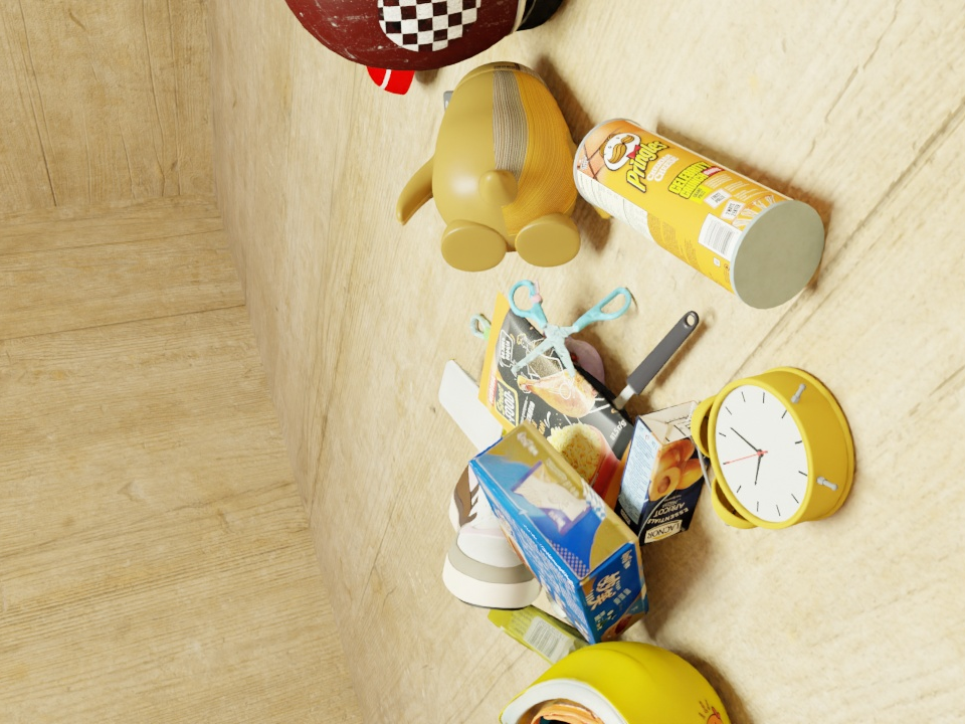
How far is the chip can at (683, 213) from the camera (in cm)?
67.9
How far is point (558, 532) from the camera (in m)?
0.822
